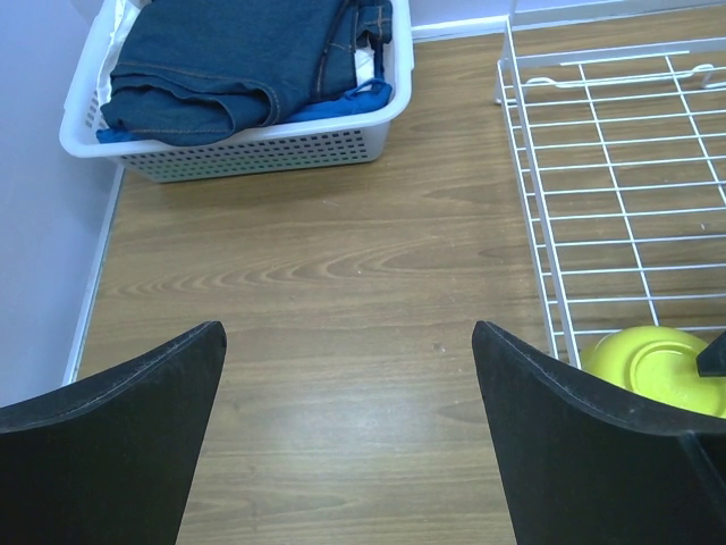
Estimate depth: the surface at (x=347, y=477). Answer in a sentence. I'd estimate 37.0 cm.
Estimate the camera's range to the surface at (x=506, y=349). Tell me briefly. Close to 11.7 cm.
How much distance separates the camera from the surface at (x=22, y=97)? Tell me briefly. Close to 46.2 cm.
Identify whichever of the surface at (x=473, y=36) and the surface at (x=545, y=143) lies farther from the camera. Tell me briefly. Looks like the surface at (x=473, y=36).
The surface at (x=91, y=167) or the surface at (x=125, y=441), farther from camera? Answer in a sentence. That's the surface at (x=91, y=167).
